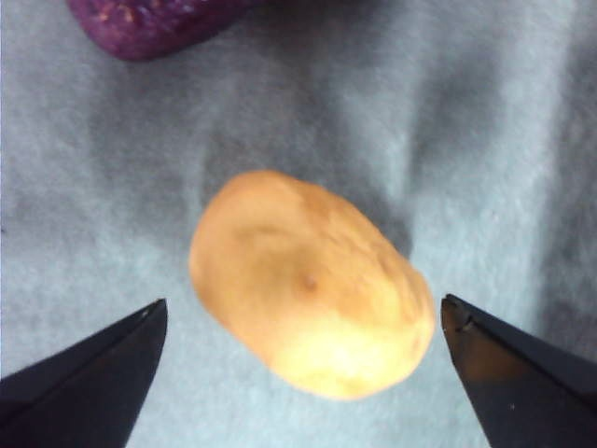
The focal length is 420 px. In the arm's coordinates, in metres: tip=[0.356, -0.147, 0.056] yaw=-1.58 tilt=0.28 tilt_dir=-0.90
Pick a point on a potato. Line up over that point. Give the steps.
Potato: at (312, 285)
Spot straight below the gripper: (305, 310)
Offset right in the image ≈ 0.000 m
Offset up in the image ≈ 0.011 m
Image right, in the arm's axes = (cos(yaw), sin(yaw)) = (cos(-1.58), sin(-1.58)) = (-0.009, -1.000)
Image up, in the arm's axes = (-sin(yaw), cos(yaw)) = (1.000, -0.009)
Move = offset right * image right + offset up * image up = 0.000 * (-0.009, -1.000) + 0.011 * (1.000, -0.009) = (0.011, 0.000) m
Goal = tip + move = (0.356, -0.147) + (0.011, 0.000) = (0.367, -0.147) m
Distance to move = sqrt(0.011^2 + 0.000^2) = 0.011 m
Lined up already (within 0.02 m)? 0.011 < 0.02, so yes
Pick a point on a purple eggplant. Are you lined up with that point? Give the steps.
Purple eggplant: at (150, 22)
Spot straight below the gripper: (305, 310)
Offset right in the image ≈ -0.042 m
Offset up in the image ≈ 0.085 m
Image right, in the arm's axes = (cos(yaw), sin(yaw)) = (cos(-1.58), sin(-1.58)) = (-0.009, -1.000)
Image up, in the arm's axes = (-sin(yaw), cos(yaw)) = (1.000, -0.009)
Move = offset right * image right + offset up * image up = -0.042 * (-0.009, -1.000) + 0.085 * (1.000, -0.009) = (0.085, 0.041) m
Goal = tip + move = (0.356, -0.147) + (0.085, 0.041) = (0.441, -0.106) m
Distance to move = sqrt(0.085^2 + 0.041^2) = 0.094 m
Lined up (within 0.02 m)? 0.094 >= 0.02, so no
